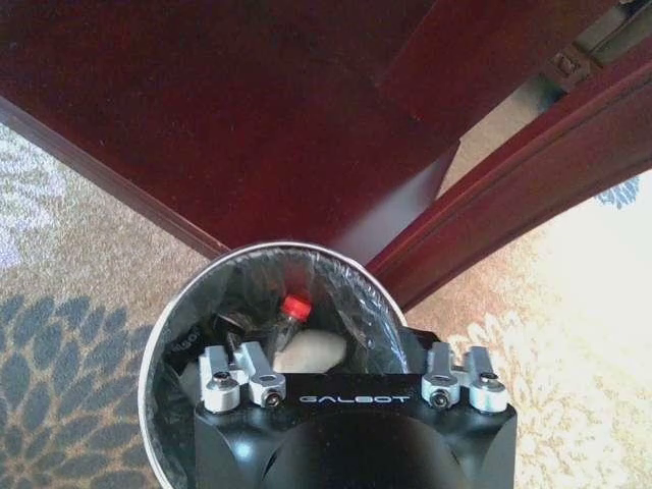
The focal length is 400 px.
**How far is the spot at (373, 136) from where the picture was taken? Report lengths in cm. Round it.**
From the viewpoint of this photo, the spot at (373, 136) is 72 cm away.

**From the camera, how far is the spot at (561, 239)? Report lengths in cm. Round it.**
In camera coordinates, the spot at (561, 239) has a depth of 93 cm.

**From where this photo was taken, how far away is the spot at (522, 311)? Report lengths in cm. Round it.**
In camera coordinates, the spot at (522, 311) has a depth of 81 cm.

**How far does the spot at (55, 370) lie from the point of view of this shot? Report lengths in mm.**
Seen from the camera, the spot at (55, 370) lies at a depth of 489 mm.

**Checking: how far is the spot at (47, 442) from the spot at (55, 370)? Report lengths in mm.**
Going straight from the spot at (47, 442) to the spot at (55, 370) covers 82 mm.

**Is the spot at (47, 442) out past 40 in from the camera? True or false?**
False.

